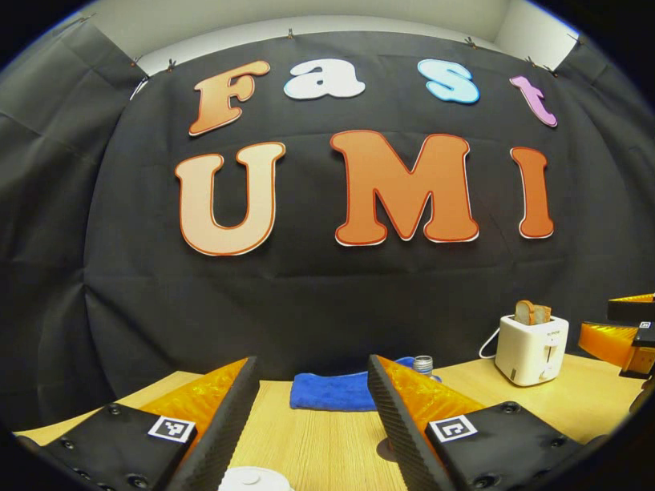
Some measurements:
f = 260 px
Q1. Which one is closer up, the surface at <305, 138> or the folded blue cloth at <333, 392>?
(A) the folded blue cloth at <333, 392>
(B) the surface at <305, 138>
A1. (A) the folded blue cloth at <333, 392>

Q2. Let me know whether the surface at <326, 202> is farther from the camera than 40 cm.
(A) No
(B) Yes
A2. (B) Yes

Q3. Determine whether the surface at <302, 275> is positioned at a distance of less than 38 cm from the camera.
(A) Yes
(B) No
A3. (B) No

Q4. What's the distance from my viewpoint to the surface at <195, 119>?
(A) 271.5 cm
(B) 64.2 cm
(C) 132.0 cm
A4. (B) 64.2 cm

